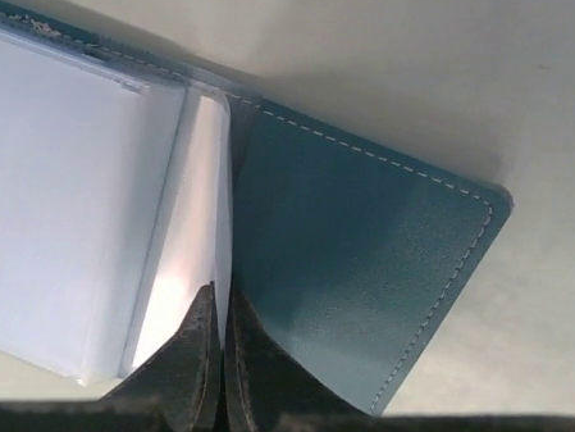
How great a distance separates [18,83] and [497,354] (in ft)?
0.445

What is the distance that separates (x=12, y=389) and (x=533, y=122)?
188 mm

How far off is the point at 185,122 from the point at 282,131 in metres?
0.024

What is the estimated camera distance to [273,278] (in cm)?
14.6

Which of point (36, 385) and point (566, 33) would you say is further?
point (36, 385)

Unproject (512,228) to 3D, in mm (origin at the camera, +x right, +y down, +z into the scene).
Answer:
(50, 3, 130)

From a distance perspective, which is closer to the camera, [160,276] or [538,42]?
[538,42]

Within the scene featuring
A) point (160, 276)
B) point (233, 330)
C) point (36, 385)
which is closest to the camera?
point (233, 330)

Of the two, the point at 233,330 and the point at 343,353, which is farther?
the point at 343,353

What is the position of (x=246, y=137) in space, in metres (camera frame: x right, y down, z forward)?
(-0.010, -0.019, 0.133)

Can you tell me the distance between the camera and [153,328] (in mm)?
157

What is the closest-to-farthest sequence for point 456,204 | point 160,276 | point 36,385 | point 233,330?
1. point 233,330
2. point 456,204
3. point 160,276
4. point 36,385

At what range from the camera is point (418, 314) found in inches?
5.59

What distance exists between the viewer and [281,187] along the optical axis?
13.6cm

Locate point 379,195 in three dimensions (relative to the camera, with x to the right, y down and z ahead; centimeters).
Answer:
(2.1, -0.5, 13.2)

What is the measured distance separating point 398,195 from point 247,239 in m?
0.039

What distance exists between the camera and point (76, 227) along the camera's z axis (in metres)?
0.139

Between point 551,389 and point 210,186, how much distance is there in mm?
100

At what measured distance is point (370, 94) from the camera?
0.409 feet

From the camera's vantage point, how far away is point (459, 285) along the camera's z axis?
0.137 m

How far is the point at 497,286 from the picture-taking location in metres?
0.137

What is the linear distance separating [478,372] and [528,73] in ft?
0.247

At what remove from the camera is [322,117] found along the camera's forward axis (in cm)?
12.9
